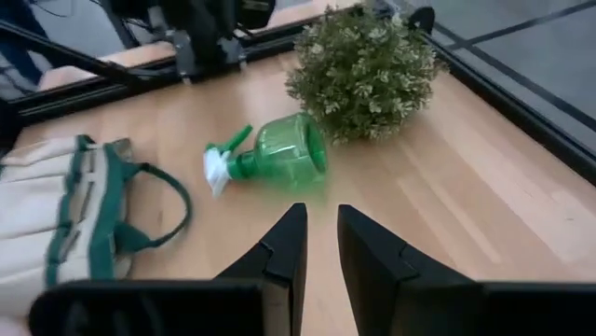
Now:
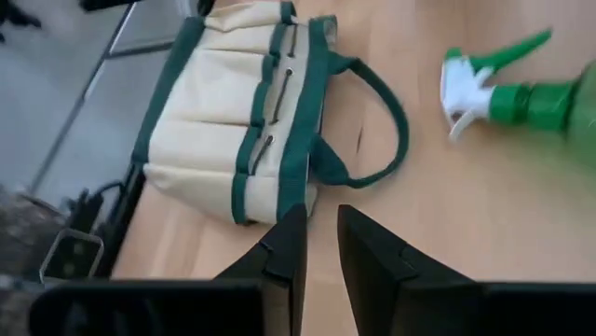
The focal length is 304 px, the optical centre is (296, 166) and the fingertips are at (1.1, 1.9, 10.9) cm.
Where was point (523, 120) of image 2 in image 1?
[246, 173]
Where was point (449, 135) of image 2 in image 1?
[212, 195]
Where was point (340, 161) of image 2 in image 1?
[140, 232]
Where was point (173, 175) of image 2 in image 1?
out of view
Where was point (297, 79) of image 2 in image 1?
[98, 186]
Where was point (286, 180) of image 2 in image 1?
[95, 257]
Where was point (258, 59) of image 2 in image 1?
[59, 179]
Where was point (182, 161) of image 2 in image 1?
out of view
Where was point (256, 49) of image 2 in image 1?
[57, 172]
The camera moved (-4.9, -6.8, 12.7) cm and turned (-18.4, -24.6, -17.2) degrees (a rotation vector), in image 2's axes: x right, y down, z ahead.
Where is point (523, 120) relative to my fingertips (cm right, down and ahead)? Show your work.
In image 1: (246, 173)
Lens distortion: small
Corrected for the turn = (246, 173) rotated by (18.4, 24.6, 17.2) degrees = (395, 76)
Parallax in x = 395 - 523 = -128 px
Pixels from centre = 395 - 296 = 99 px
Depth = (focal length * move right - pixels from centre * move ahead) / parallax = (304 * (-4.9) - 99 * 12.7) / (-128) = (-1489.6 - 1257.3) / (-128) = -2746.9 / (-128) = 21.5 cm
Right of the camera: about 16.3 cm
Down from the camera: about -3.3 cm
From the fingertips = (right, down, depth) - fingertips = (16.3, -3.3, 21.5) - (1.1, 1.9, 10.9) = (15.2, -5.2, 10.6) cm
Between the fingers? no
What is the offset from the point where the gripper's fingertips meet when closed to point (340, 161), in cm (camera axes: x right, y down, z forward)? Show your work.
In image 1: (140, 232)
Lens distortion: small
Corrected for the turn = (140, 232) rotated by (18.4, 24.6, 17.2) degrees = (285, 106)
Parallax in x = 285 - 340 = -55 px
Pixels from centre = 285 - 296 = -11 px
Depth = (focal length * move right - pixels from centre * move ahead) / parallax = (304 * (-4.9) - (-11) * 12.7) / (-55) = (-1489.6 - (-139.7)) / (-55) = -1349.9 / (-55) = 24.5 cm
Right of the camera = (x - centre x) * depth / focal length = (340 - 296) * 24.5 / 304 = 3.5 cm
Down from the camera = (y - centre y) * depth / focal length = (161 - 166) * 24.5 / 304 = -0.4 cm
From the fingertips = (right, down, depth) - fingertips = (3.5, -0.4, 24.5) - (1.1, 1.9, 10.9) = (2.4, -2.3, 13.6) cm
Between the fingers? no
